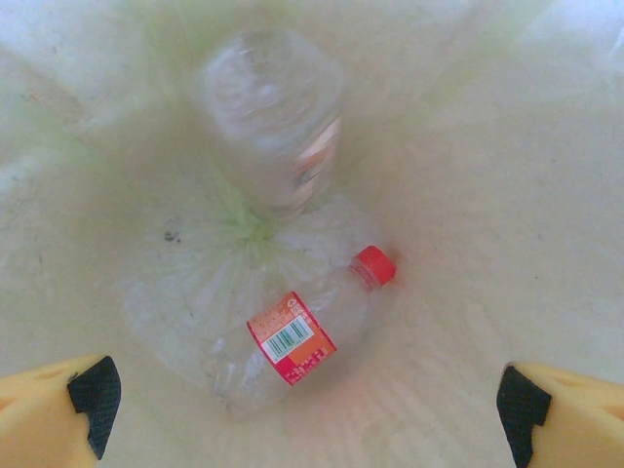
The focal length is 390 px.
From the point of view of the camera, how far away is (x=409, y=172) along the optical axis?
0.329 metres

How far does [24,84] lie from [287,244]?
9.42 inches

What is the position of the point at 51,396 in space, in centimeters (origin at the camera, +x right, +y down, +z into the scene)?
(-4.8, 3.0, 7.1)

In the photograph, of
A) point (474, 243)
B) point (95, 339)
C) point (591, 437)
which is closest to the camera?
point (591, 437)

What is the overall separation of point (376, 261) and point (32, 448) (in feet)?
0.891

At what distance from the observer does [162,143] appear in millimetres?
313

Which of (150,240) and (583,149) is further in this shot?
(583,149)

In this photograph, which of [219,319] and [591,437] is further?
[219,319]

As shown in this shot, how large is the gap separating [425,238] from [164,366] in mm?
242

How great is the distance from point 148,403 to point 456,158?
32.9cm

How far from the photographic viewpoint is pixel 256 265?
316 mm

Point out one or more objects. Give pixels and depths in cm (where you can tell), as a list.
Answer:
- clear red-capped bottle (292,343)
- round cream-white plastic bin (507,195): 33.7 cm

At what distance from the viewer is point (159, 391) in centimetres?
30.8

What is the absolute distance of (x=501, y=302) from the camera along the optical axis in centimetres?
31.5

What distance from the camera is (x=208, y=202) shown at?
0.315m

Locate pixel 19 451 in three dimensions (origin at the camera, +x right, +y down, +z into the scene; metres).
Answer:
(-0.048, 0.036, 0.064)

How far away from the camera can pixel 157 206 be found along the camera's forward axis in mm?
312

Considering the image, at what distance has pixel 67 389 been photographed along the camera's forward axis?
0.076 meters
